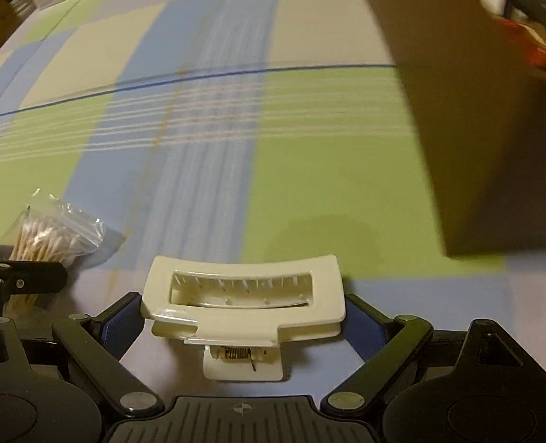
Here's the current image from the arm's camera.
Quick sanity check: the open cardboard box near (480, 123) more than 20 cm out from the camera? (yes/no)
no

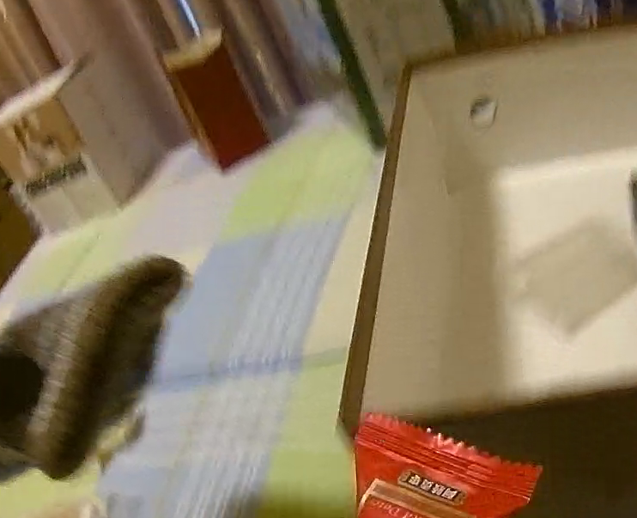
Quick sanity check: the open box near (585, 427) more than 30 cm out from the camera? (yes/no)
no

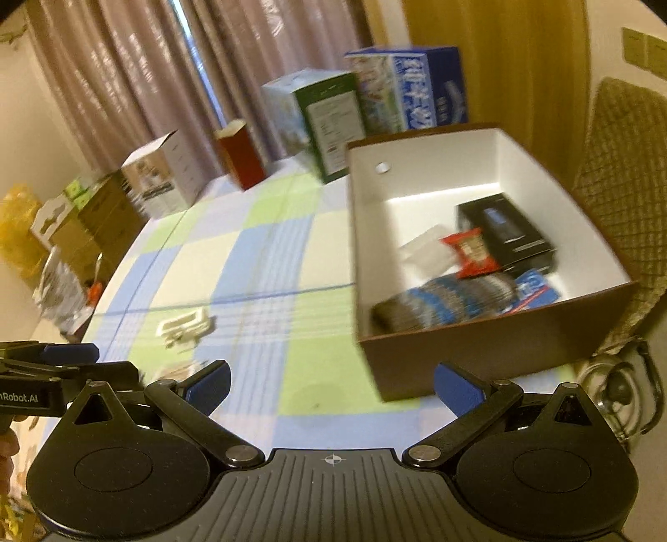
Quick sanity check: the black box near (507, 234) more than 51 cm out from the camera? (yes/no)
no

